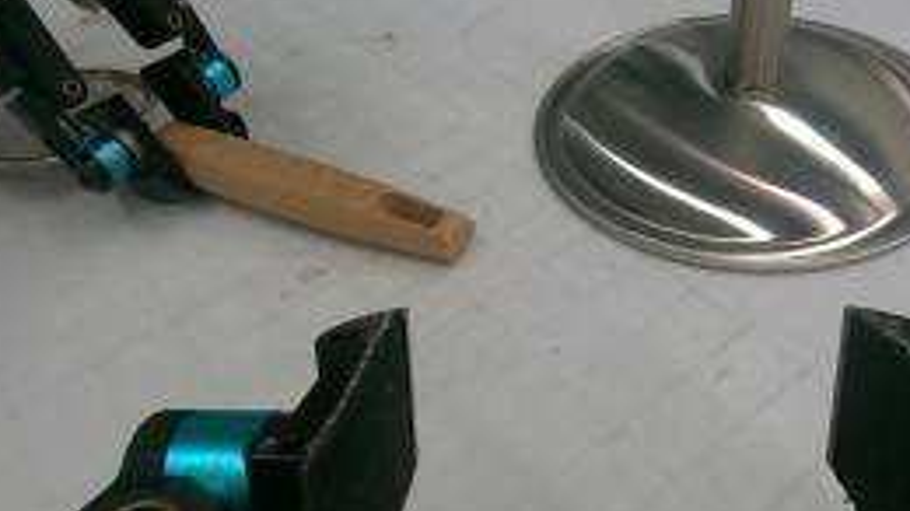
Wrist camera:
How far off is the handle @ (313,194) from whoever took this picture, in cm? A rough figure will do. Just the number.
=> 24
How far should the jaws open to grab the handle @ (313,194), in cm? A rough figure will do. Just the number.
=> 2
